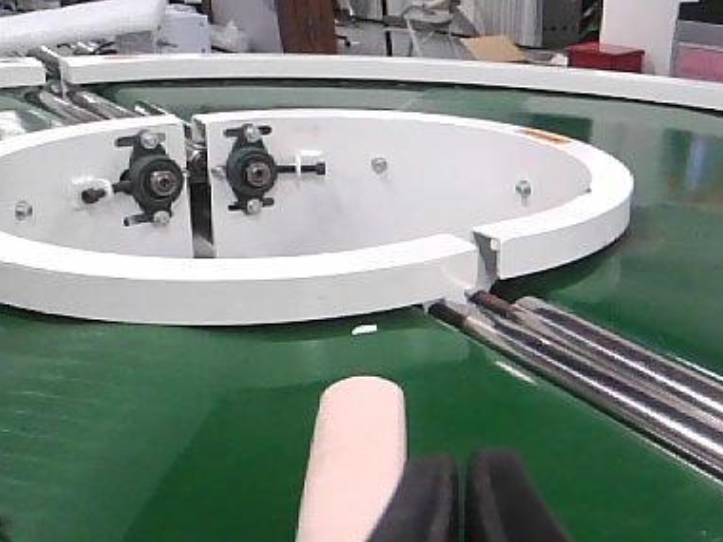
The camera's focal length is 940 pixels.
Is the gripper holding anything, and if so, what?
No, the dark gripper tips at the bottom edge don't appear to be holding anything.
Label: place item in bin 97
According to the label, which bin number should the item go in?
Bin 97
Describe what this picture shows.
A curved green conveyor-like surface with white curved rails, metal rollers and black bearing mounts, with a pale pink rounded object in front and a cluttered indoor workspace behind.
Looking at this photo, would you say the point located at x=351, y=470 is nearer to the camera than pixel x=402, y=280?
Yes
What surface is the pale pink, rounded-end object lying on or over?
The glossy green surface
